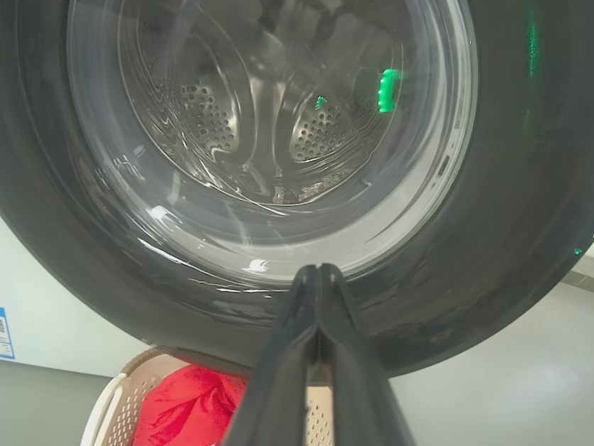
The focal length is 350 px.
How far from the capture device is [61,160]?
11.62 inches

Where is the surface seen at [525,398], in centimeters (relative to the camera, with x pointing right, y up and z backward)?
(54.2, -41.7, -78.6)

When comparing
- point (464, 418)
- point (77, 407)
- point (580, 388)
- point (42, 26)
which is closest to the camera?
point (42, 26)

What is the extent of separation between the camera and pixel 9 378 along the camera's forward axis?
1.640 feet

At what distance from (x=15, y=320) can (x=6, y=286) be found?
0.06 metres

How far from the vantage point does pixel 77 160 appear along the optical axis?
0.30 m

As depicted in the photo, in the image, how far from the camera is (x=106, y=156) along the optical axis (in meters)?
0.31

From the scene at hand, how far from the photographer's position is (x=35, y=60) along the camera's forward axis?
257mm

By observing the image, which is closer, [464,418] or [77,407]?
[77,407]

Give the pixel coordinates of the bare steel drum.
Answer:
(261, 127)

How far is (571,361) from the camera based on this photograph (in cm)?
95.3

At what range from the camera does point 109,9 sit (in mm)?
266

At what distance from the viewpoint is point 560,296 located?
1.22 metres

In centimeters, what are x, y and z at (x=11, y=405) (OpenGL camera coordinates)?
(-38.5, -24.6, -47.5)

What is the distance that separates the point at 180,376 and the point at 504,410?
72.4 cm

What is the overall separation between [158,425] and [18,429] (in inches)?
9.77

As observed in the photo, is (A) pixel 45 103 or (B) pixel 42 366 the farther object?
(B) pixel 42 366
